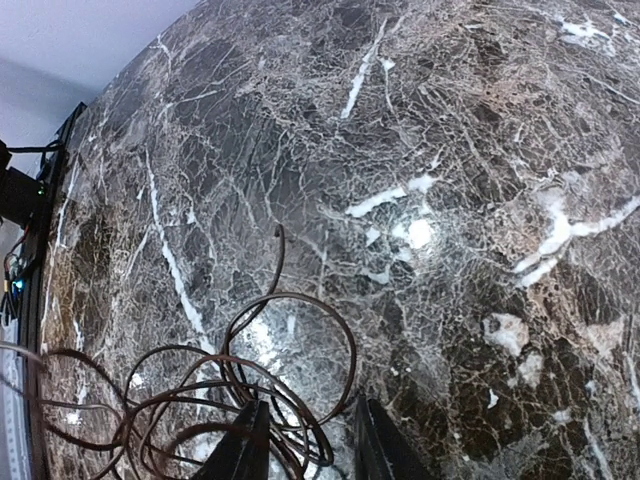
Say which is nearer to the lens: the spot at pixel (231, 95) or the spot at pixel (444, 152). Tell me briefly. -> Looks like the spot at pixel (444, 152).
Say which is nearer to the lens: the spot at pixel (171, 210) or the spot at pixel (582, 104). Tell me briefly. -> Looks like the spot at pixel (582, 104).
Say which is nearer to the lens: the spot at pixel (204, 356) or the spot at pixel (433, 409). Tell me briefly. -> Looks like the spot at pixel (433, 409).
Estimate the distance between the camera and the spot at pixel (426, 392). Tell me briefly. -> 10.3 centimetres or so.
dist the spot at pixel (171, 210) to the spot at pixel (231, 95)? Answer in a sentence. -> It comes to 9.0 centimetres.
